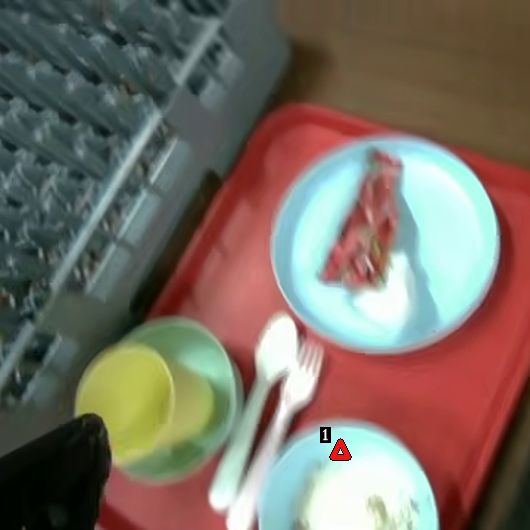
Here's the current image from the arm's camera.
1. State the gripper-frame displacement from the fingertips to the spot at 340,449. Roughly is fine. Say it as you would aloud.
right by zero inches; down by eight inches; forward by seven inches
